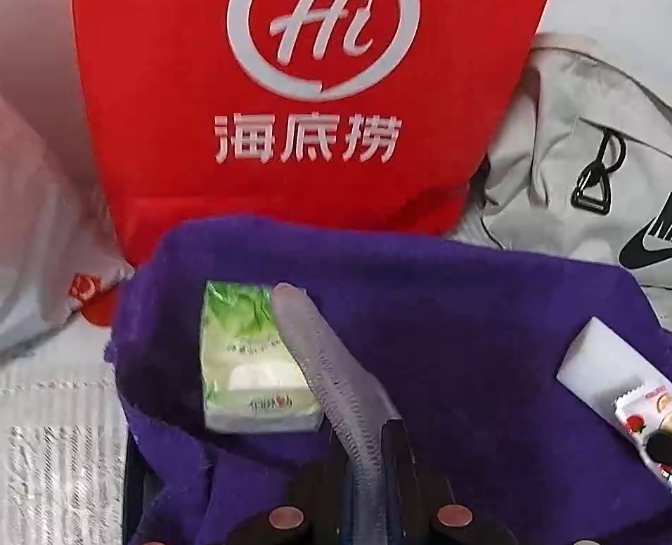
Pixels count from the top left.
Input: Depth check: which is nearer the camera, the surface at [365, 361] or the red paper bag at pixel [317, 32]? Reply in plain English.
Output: It's the red paper bag at pixel [317, 32].
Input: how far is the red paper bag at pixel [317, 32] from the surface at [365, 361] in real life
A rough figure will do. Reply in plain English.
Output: approx 168 millimetres
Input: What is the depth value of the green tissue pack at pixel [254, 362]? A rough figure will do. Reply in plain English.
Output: I'd estimate 188 millimetres.
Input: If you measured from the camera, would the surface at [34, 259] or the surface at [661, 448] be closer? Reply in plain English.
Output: It looks like the surface at [661, 448] is nearer.
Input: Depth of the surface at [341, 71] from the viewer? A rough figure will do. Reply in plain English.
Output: It's roughly 191 millimetres from the lens.
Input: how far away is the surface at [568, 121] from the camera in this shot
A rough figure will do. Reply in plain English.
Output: I'd estimate 261 millimetres.
